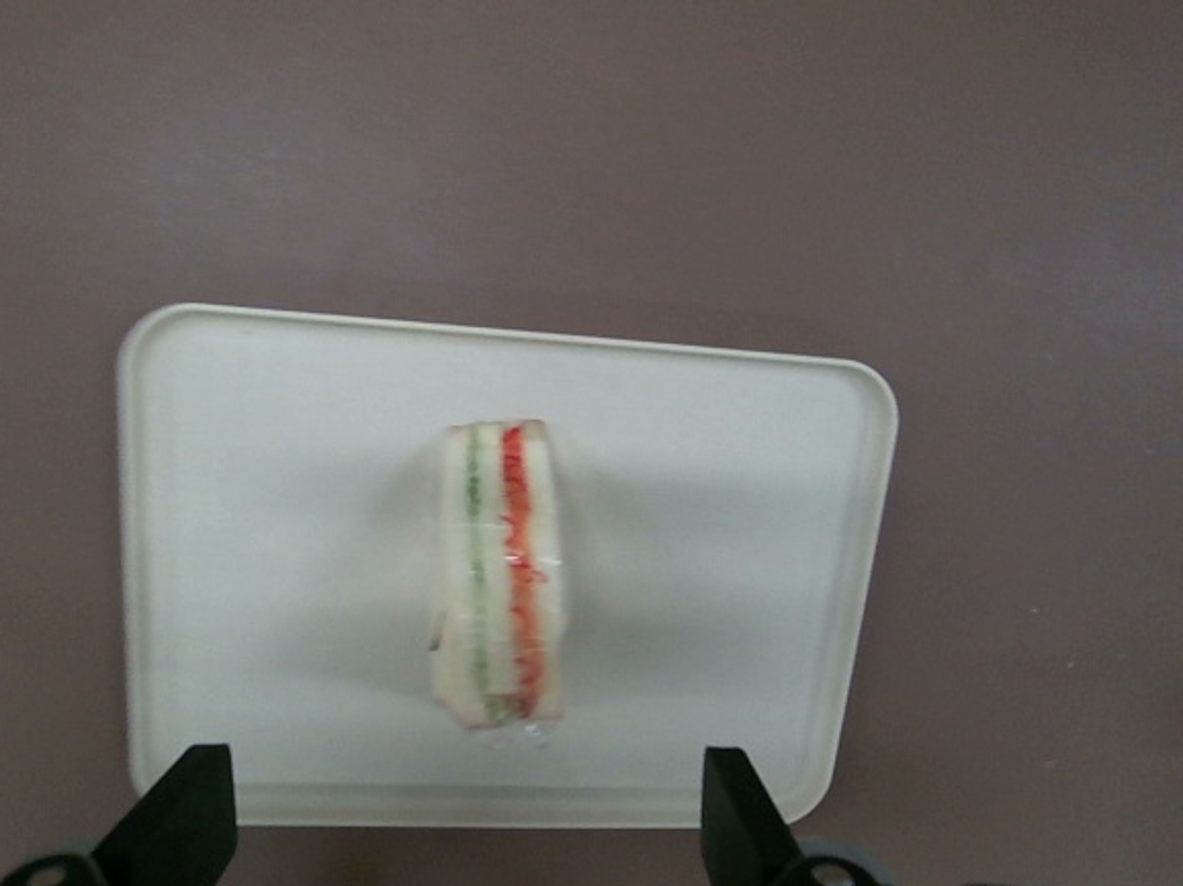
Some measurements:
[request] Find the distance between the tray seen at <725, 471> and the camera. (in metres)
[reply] 0.412 m
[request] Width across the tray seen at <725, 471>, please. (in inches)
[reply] 10.6 in
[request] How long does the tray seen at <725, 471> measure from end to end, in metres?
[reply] 0.387 m
